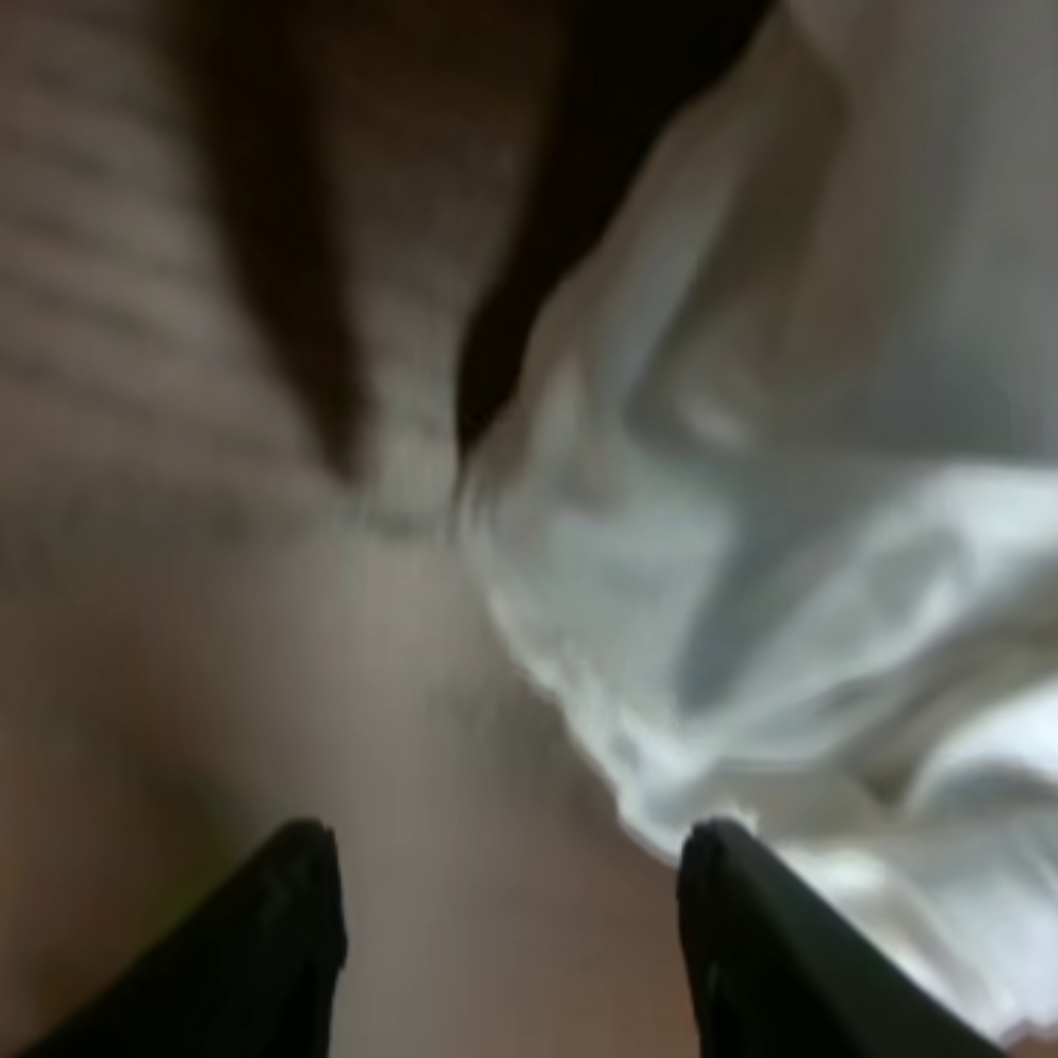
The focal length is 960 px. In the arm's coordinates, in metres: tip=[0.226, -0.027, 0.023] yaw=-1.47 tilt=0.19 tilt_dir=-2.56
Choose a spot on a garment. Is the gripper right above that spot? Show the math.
Garment: pixel (994, 615)
Where the gripper would land: (482, 628)
Error right in the image ≈ 0.063 m
Error up in the image ≈ 0.007 m
Image right, in the arm's axes = (cos(yaw), sin(yaw)) = (cos(-1.47), sin(-1.47)) = (0.101, -0.995)
Image up, in the arm's axes = (-sin(yaw), cos(yaw)) = (0.995, 0.101)
Move = error right × image right + error up × image up = 0.063 × (0.101, -0.995) + 0.007 × (0.995, 0.101) = (0.013, -0.062) m
Goal = tip + move = (0.226, -0.027) + (0.013, -0.062) = (0.239, -0.089) m
Length of the move = √(0.013² + (-0.062)²) = 0.063 m
Lined up (within 0.02 m)? 0.063 ≥ 0.02, so no
